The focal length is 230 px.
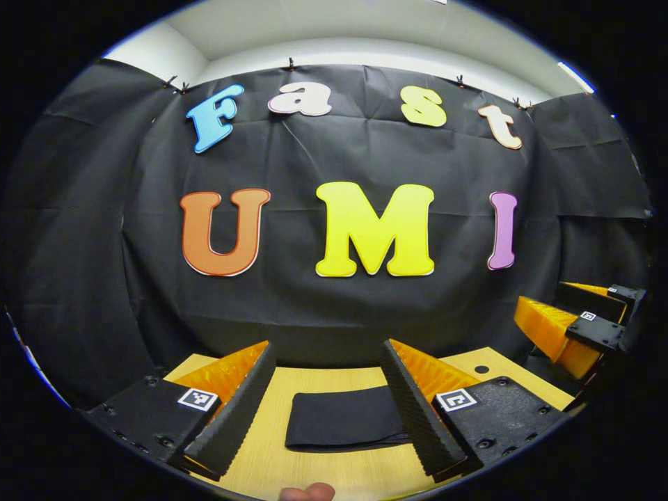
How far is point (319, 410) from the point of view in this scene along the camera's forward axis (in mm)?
368

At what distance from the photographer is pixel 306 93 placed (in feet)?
2.034

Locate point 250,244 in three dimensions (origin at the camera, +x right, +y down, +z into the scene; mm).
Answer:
(-237, -20, 599)

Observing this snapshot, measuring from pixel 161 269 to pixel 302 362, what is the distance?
0.577 meters

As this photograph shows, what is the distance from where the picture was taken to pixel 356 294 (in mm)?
604

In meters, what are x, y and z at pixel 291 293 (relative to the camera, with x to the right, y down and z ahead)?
(-0.118, 0.136, 0.596)

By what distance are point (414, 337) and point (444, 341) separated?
4.94 inches

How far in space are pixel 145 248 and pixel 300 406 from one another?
0.723 m

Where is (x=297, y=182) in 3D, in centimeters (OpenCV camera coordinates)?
(-10.5, -22.3, 61.2)

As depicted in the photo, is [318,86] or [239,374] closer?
[239,374]

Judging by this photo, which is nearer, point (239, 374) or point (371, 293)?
point (239, 374)

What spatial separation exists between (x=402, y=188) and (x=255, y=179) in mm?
440

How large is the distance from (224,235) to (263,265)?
0.523 ft

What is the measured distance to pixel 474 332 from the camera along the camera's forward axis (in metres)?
0.638

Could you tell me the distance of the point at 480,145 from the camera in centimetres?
64.8

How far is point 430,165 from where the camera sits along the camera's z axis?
2.091 ft

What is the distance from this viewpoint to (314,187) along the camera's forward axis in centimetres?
61.1

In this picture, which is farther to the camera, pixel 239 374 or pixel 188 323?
pixel 188 323

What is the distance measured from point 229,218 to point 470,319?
866mm

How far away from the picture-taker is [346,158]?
0.615 meters

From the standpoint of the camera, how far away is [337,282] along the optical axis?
0.605m
